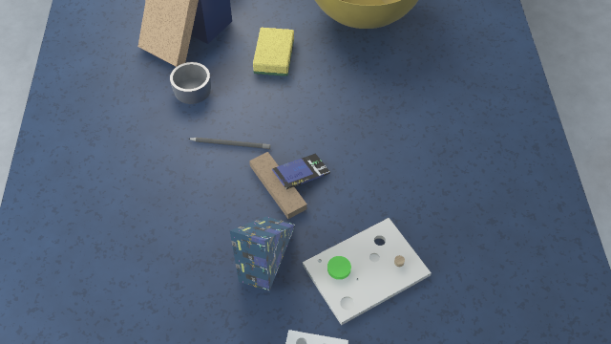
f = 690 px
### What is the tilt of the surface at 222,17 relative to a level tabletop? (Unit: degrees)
Around 90°

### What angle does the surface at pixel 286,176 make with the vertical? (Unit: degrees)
Around 79°

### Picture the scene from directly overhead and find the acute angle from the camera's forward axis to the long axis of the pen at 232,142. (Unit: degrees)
Around 83°

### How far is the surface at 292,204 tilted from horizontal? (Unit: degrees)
Around 0°

